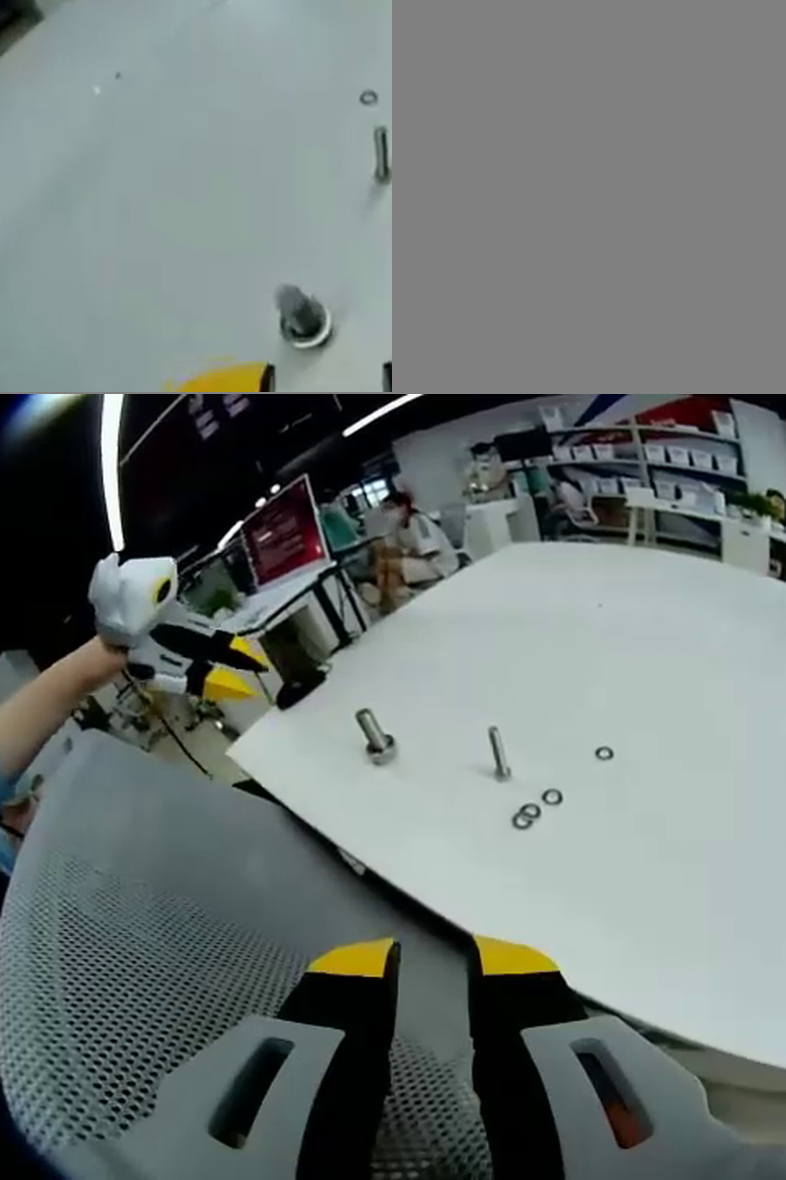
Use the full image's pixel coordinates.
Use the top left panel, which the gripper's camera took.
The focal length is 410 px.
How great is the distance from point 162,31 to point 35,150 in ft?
0.948

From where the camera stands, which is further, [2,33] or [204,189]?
[2,33]

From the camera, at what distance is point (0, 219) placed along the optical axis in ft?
1.767

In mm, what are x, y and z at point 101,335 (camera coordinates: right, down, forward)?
(-95, 127, 362)

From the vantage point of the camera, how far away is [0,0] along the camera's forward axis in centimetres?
399.0

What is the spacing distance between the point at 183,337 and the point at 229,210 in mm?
125

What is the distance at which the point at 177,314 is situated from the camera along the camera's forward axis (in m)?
0.341

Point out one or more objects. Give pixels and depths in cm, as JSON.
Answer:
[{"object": "thin threaded stud", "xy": [381, 154], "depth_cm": 30.5}, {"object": "short bolt", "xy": [302, 316], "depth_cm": 24.8}, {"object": "single washer", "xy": [366, 96], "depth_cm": 39.6}, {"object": "white table", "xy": [200, 101], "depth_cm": 50.0}]

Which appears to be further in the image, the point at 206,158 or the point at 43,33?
the point at 43,33

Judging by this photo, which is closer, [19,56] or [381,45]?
[381,45]

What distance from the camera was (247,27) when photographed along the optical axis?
1.873 feet

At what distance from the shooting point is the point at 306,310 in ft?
0.816

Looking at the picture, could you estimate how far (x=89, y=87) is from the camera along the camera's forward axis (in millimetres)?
647

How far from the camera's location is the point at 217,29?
596 millimetres

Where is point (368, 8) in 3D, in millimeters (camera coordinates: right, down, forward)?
(229, -269, 494)

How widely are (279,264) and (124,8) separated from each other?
71.9 cm

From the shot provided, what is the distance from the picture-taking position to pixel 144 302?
36.2cm

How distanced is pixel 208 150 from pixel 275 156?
79mm
